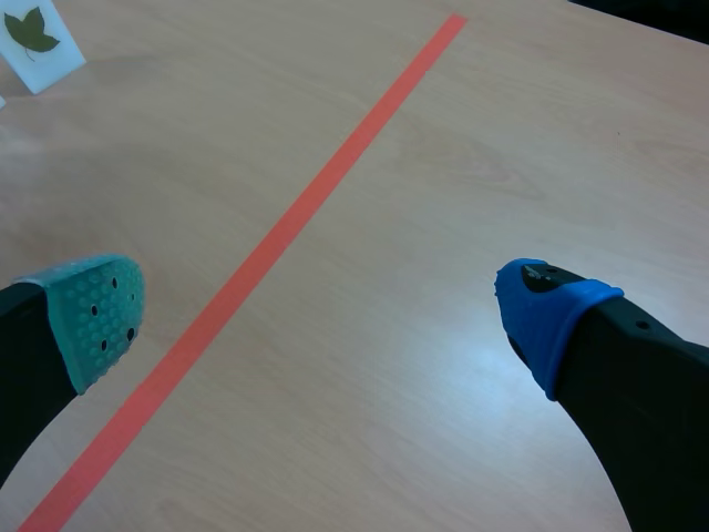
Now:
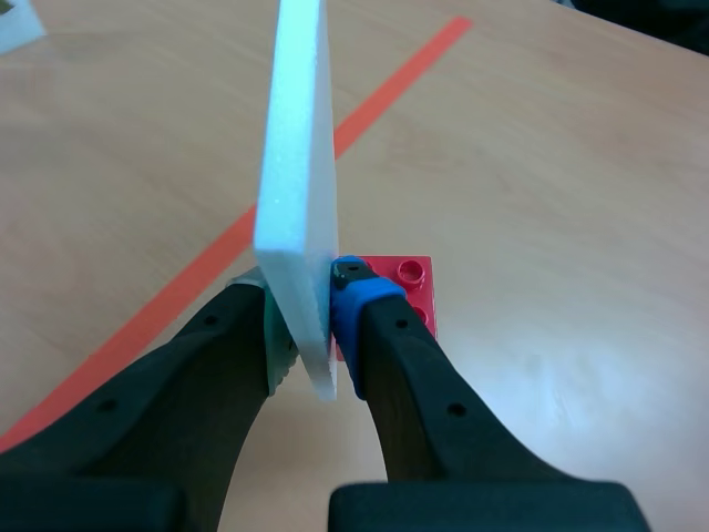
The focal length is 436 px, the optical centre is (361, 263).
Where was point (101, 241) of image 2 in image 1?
[168, 246]
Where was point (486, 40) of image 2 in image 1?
[481, 37]
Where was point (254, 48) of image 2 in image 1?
[272, 60]
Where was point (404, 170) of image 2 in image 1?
[417, 166]
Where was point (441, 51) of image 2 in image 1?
[441, 51]
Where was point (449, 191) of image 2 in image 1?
[456, 183]
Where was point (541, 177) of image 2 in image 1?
[535, 165]
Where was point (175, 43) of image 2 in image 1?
[201, 61]
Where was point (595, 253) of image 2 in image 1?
[584, 229]
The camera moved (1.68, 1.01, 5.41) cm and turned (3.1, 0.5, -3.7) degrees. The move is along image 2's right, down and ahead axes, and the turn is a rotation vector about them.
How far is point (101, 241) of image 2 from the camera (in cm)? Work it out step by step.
In image 1: (168, 246)
Lens distortion: small
With the camera's turn undone = (168, 246) rotated by (-3.1, -0.5, 3.7) degrees = (164, 257)
Shift in x = 164 - 101 = 63 px
Pixels from centre = 164 - 361 = -197 px
Depth = (focal length * move right - pixels from centre * move ahead) / shift = (436 * 1.68 - (-197) * 5.41) / 63 = (732.48 - (-1065.77)) / 63 = 1798.25 / 63 = 28.5 cm
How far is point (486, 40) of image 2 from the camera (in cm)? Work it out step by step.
In image 1: (481, 37)
Lens distortion: small
With the camera's turn undone = (481, 37) rotated by (-3.1, -0.5, 3.7) degrees = (487, 74)
Shift in y = 74 - 40 = 34 px
Pixels from centre = 74 - 263 = -189 px
Depth = (focal length * move down - pixels from centre * move ahead) / shift = (436 * 1.01 - (-189) * 5.41) / 34 = (440.36 - (-1022.49)) / 34 = 1462.85 / 34 = 43.0 cm
